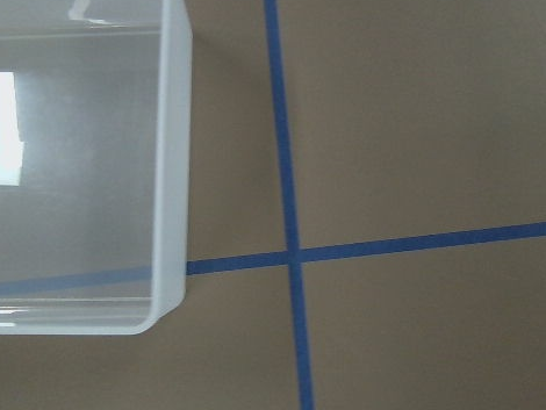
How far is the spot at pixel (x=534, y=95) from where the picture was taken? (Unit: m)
About 0.407 meters
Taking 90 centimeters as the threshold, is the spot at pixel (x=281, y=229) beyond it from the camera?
No
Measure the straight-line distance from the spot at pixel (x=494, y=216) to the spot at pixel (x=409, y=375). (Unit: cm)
About 13.2 centimeters
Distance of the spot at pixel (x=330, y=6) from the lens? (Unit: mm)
About 427 millimeters
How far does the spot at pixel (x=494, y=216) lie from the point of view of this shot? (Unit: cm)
About 39.6 centimeters
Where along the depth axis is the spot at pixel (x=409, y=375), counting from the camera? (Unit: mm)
About 383 millimeters
